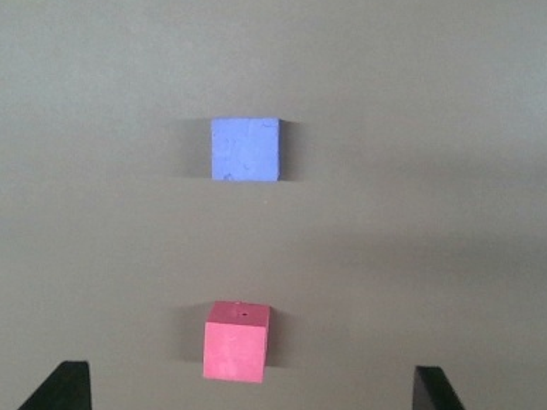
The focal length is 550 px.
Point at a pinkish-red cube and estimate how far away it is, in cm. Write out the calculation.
Position in the image: (236, 325)
Endpoints: (232, 379), (239, 303)
Apparent span = √((239 - 232)² + (379 - 303)²) = 76 px
Actual span ≈ 7.7 cm
Distance = focal length · actual span / apparent span = 550 · 7.7 / 76 = 55.7 cm
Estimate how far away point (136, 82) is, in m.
0.563
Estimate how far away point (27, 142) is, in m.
0.575
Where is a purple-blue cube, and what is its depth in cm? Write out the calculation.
Position in the image: (243, 142)
Endpoints: (212, 149), (279, 149)
Apparent span = 279 - 212 = 67 px
Actual span ≈ 6.2 cm
Distance = focal length · actual span / apparent span = 550 · 6.2 / 67 = 50.9 cm
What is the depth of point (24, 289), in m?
0.599
